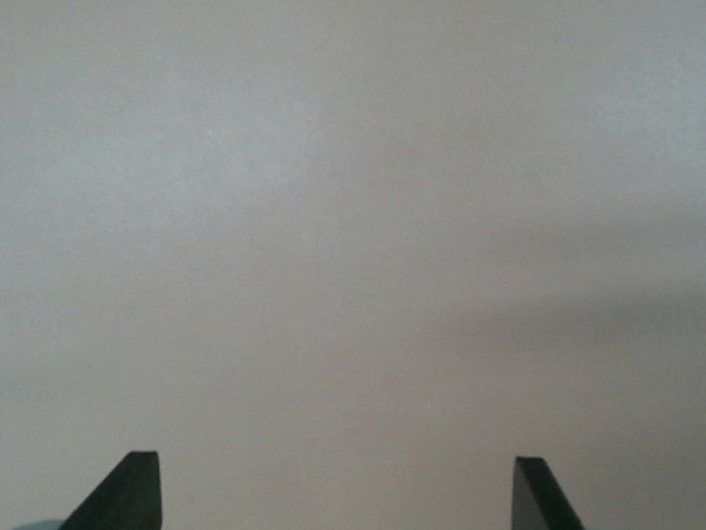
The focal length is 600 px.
What's the z-distance of the surface at [658, 327] from the camera? Reply in plain English.
Answer:
The distance from the camera to the surface at [658, 327] is 0.579 m.
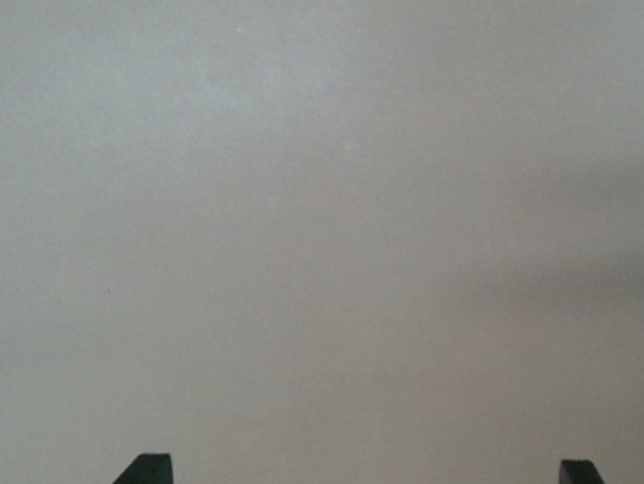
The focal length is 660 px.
What's the z-distance of the surface at [611, 48] from the camera? Reply in plain English.
Answer:
The distance from the camera to the surface at [611, 48] is 0.532 m.
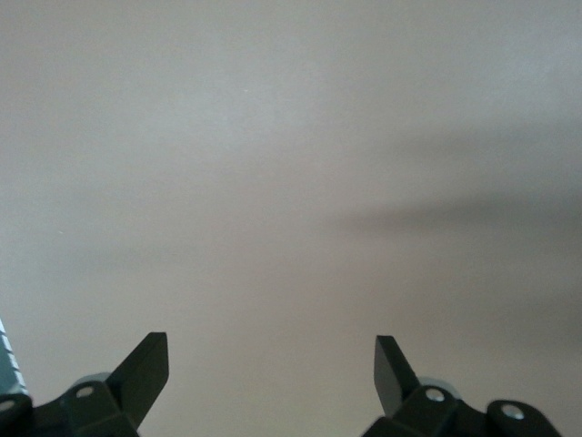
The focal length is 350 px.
What's the z-distance of the surface at [54, 104] from the camera? Reply in plain English.
Answer:
The distance from the camera to the surface at [54, 104] is 0.510 m.
